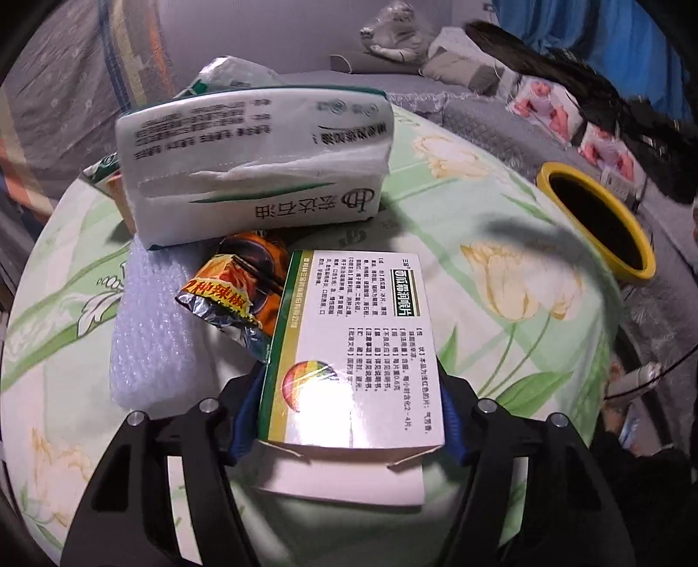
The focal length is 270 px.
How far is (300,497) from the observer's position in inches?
2.89

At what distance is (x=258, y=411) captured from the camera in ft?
0.274

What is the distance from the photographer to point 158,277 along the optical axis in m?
0.121

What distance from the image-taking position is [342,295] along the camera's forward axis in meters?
0.117

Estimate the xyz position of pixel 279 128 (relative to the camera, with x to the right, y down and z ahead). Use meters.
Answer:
(-0.033, -0.074, 0.110)

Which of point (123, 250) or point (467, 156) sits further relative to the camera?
point (467, 156)

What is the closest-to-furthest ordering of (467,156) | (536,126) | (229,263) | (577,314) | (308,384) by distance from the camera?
1. (308,384)
2. (229,263)
3. (577,314)
4. (467,156)
5. (536,126)

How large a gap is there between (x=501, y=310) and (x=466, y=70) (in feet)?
5.859

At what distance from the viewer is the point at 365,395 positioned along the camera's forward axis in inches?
3.42

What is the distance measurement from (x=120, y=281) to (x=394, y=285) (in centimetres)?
20.3

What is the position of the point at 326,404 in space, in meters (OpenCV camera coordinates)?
(-0.008, 0.041, 0.085)

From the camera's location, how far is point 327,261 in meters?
0.132

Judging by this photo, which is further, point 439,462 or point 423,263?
point 423,263

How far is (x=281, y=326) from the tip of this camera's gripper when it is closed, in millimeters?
40

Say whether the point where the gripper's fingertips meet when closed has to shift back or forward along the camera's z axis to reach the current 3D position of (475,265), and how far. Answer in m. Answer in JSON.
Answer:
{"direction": "forward", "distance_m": 0.030}

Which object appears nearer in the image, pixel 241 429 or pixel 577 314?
pixel 241 429

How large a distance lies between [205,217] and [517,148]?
106.0 centimetres

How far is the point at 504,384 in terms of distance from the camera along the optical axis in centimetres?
11.0

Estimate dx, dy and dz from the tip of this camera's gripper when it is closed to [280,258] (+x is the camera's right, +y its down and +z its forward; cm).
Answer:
(-3.4, -4.7, 0.1)

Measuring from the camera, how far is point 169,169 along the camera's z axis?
102mm

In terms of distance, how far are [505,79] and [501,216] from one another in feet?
5.493

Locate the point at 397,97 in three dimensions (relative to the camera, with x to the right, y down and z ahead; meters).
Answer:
(0.203, -0.782, 0.919)

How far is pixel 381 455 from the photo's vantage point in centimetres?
7.6

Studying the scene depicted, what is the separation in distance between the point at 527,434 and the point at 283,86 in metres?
0.181

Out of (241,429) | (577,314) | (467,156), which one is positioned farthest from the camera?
(467,156)

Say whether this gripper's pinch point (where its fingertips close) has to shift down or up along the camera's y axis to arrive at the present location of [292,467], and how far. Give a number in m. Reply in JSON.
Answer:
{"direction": "down", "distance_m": 0.032}

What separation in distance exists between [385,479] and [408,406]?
30 mm
